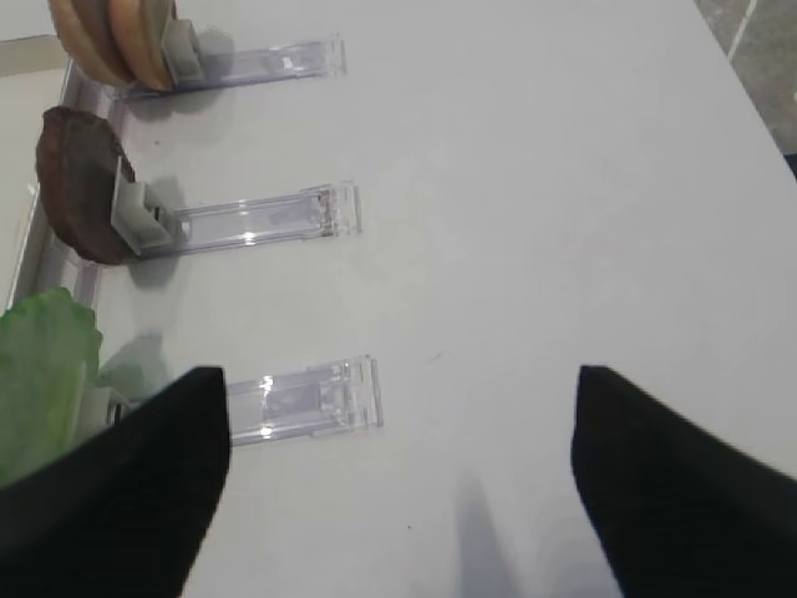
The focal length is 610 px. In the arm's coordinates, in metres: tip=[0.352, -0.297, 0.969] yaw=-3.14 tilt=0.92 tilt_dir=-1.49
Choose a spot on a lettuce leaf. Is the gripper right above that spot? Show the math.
Lettuce leaf: pixel (44, 375)
Where the gripper would land: (438, 538)
Offset right in the image ≈ -0.156 m
Offset up in the image ≈ 0.053 m
Image right, in the arm's axes = (cos(yaw), sin(yaw)) = (cos(-3.14), sin(-3.14)) = (-1.000, -0.002)
Image up, in the arm's axes = (-sin(yaw), cos(yaw)) = (0.002, -1.000)
Move = offset right * image right + offset up * image up = -0.156 * (-1.000, -0.002) + 0.053 * (0.002, -1.000) = (0.156, -0.053) m
Goal = tip + move = (0.352, -0.297) + (0.156, -0.053) = (0.508, -0.350) m
Distance to move = sqrt(0.156^2 + (-0.053)^2) = 0.165 m
Lined up (within 0.02 m)? 0.165 >= 0.02, so no
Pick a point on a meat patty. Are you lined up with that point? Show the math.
Meat patty: pixel (79, 187)
Where the gripper would land: (438, 538)
Offset right in the image ≈ -0.167 m
Offset up in the image ≈ 0.150 m
Image right, in the arm's axes = (cos(yaw), sin(yaw)) = (cos(-3.14), sin(-3.14)) = (-1.000, -0.002)
Image up, in the arm's axes = (-sin(yaw), cos(yaw)) = (0.002, -1.000)
Move = offset right * image right + offset up * image up = -0.167 * (-1.000, -0.002) + 0.150 * (0.002, -1.000) = (0.167, -0.150) m
Goal = tip + move = (0.352, -0.297) + (0.167, -0.150) = (0.519, -0.447) m
Distance to move = sqrt(0.167^2 + (-0.150)^2) = 0.224 m
Lined up (within 0.02 m)? 0.224 >= 0.02, so no
